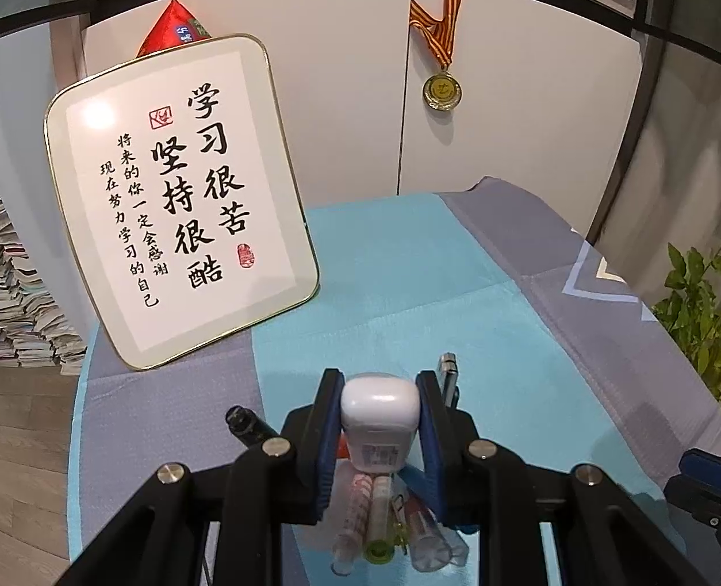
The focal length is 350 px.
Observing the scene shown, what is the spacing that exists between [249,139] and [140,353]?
7.60 inches

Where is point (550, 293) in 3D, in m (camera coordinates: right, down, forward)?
(0.190, 0.001, 0.317)

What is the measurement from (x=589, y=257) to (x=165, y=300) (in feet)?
1.461

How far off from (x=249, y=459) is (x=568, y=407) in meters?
0.250

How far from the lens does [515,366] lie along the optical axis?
0.857ft

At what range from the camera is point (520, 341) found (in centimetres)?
27.9

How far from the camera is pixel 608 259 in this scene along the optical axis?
80.8 cm

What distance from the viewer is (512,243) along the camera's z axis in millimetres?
376

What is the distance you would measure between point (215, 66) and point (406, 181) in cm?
44.2

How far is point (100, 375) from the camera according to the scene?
24.5 centimetres

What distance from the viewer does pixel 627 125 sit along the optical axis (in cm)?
56.5

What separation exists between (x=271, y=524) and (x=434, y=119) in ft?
1.972

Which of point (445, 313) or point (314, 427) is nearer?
point (314, 427)

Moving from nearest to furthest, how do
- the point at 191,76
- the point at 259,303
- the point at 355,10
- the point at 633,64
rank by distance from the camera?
the point at 191,76, the point at 259,303, the point at 355,10, the point at 633,64

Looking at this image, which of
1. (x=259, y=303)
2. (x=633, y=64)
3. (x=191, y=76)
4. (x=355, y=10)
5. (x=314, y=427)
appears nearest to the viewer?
(x=314, y=427)

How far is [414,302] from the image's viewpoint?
310 millimetres

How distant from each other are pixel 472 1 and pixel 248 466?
615mm

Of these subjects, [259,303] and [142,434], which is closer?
[142,434]

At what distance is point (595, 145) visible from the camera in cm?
59.8

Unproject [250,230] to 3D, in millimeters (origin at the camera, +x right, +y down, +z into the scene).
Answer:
(-88, -49, 269)

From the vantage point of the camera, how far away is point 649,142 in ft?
1.876

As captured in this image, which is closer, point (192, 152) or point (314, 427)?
point (314, 427)

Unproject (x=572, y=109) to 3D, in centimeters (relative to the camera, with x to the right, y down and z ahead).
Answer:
(41.1, -36.5, 53.4)
